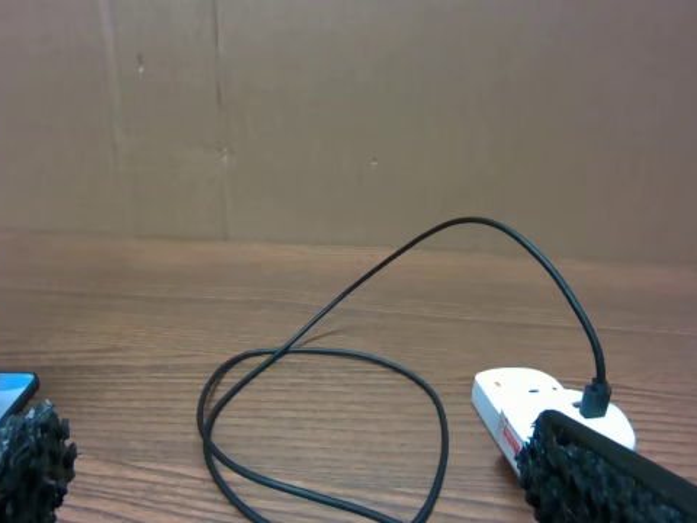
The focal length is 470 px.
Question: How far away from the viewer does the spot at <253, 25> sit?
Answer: It's 532mm away.

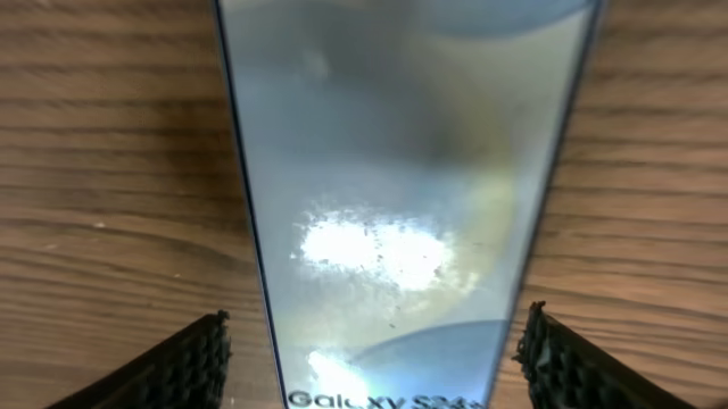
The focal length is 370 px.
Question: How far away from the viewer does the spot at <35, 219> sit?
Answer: It's 108mm away.

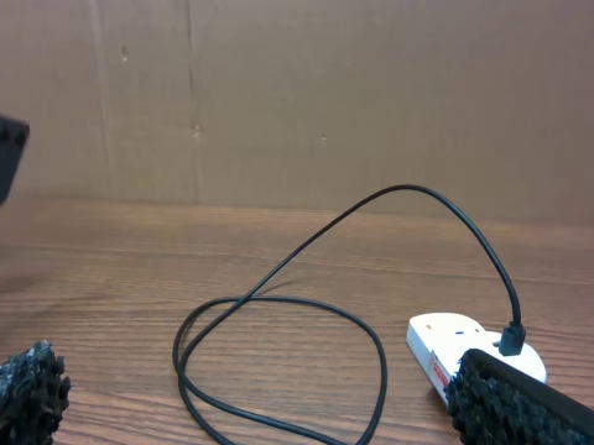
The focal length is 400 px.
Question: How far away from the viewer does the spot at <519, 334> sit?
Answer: It's 278mm away.

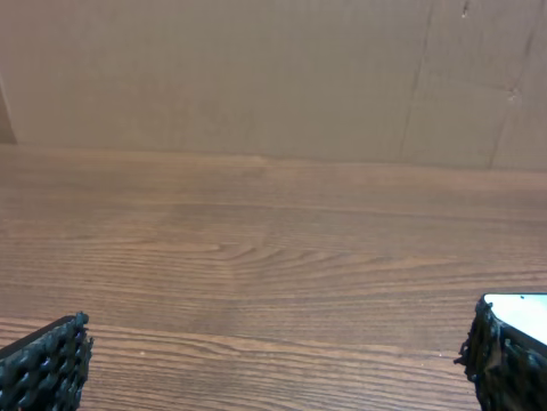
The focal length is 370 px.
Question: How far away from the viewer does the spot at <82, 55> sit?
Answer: It's 565mm away.

